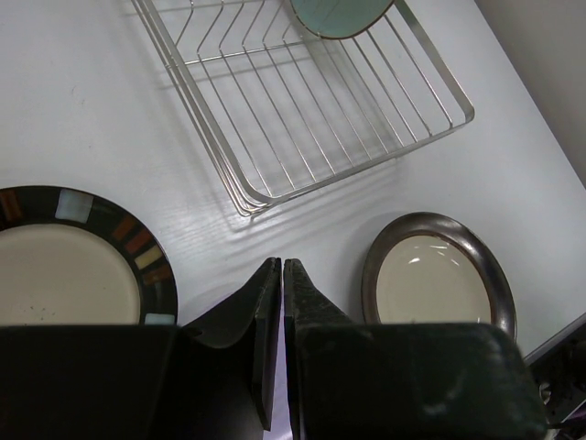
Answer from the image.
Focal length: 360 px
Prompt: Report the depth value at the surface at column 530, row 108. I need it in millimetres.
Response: 660 mm

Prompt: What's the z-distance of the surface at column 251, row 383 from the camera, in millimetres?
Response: 77 mm

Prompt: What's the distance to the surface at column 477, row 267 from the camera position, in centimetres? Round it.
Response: 46 cm

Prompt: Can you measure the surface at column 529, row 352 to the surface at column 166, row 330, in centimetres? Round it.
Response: 57 cm

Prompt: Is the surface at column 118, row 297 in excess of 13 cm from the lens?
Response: Yes

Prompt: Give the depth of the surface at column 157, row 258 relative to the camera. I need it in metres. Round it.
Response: 0.33 m

